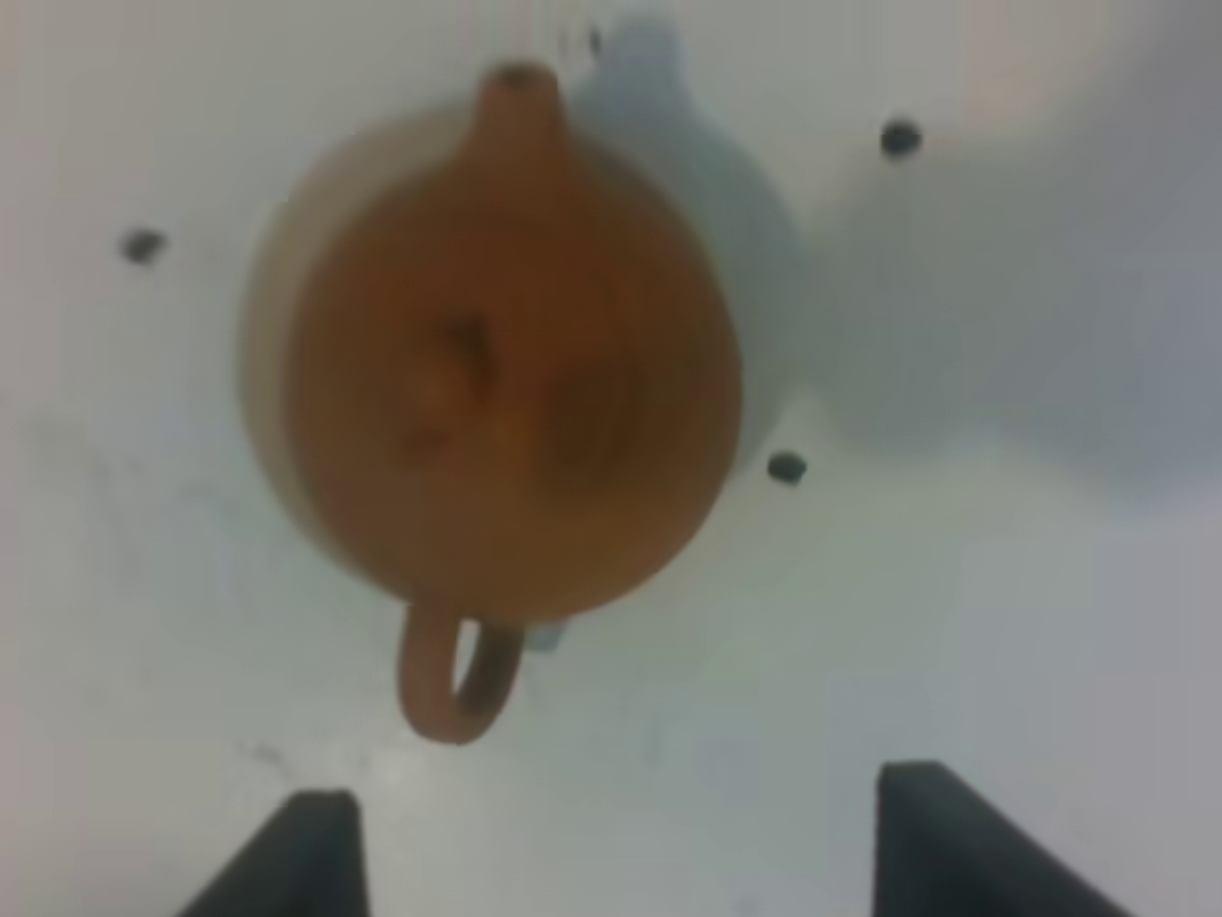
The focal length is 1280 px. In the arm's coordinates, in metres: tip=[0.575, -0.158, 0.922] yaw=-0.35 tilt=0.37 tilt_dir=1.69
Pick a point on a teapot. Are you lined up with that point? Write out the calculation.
Teapot: pixel (514, 400)
Going straight down, the gripper lands at: (674, 590)
Error right in the picture ≈ -0.023 m
Error up in the picture ≈ 0.040 m
Picture right, in the arm's axes = (cos(yaw), sin(yaw)) = (cos(-0.35), sin(-0.35)) = (0.939, -0.343)
Picture up, in the arm's axes = (-sin(yaw), cos(yaw)) = (0.343, 0.939)
Move = error right × picture right + error up × picture up = -0.023 × (0.939, -0.343) + 0.040 × (0.343, 0.939) = (-0.008, 0.045) m
Target = tip + move = (0.575, -0.158) + (-0.008, 0.045) = (0.567, -0.113) m
Length of the move = √((-0.008)² + 0.045²) = 0.046 m
Lined up (within 0.02 m)? 0.046 ≥ 0.02, so no
